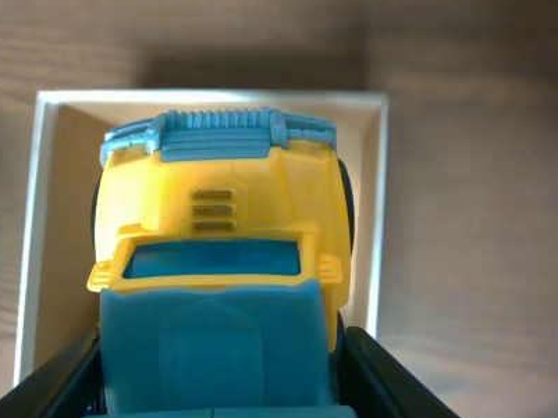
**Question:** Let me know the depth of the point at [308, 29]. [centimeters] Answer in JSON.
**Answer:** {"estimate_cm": 32.5}

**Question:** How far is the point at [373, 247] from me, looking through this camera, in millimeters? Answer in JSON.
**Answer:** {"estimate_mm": 239}

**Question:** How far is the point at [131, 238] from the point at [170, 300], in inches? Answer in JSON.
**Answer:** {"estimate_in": 0.7}

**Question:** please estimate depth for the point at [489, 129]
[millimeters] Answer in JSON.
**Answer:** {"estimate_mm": 312}

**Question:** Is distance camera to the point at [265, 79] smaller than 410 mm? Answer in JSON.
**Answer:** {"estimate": true}

